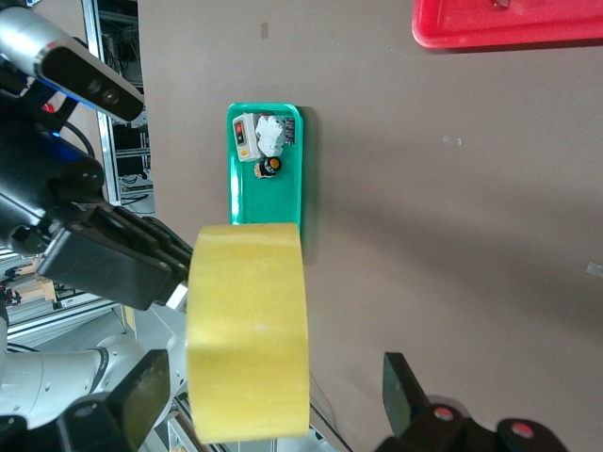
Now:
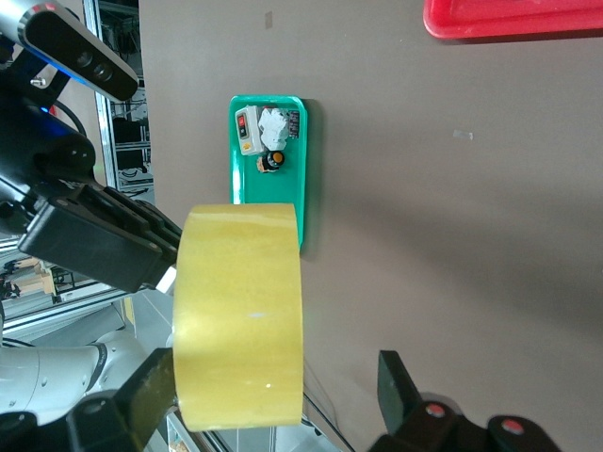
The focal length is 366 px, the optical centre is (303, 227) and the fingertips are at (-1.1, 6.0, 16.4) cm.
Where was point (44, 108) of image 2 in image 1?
[56, 133]
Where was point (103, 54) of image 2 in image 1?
[110, 79]
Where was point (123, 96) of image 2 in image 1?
[130, 117]
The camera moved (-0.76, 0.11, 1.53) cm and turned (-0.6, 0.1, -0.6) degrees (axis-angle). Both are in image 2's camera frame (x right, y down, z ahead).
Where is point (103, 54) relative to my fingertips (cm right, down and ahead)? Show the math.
In image 1: (110, 79)
Lens distortion: small, but there's too little parallax to triangulate reliably
Depth ≈ 22.0 cm
Right of the camera ≈ -12.2 cm
Down from the camera ≈ -10.6 cm
Offset = (right, down, depth) − fingertips = (-12.2, -10.6, 22.0) − (-1.1, 6.0, 16.4) = (-11.1, -16.6, 5.6) cm
Is that point where the fingertips would close? no
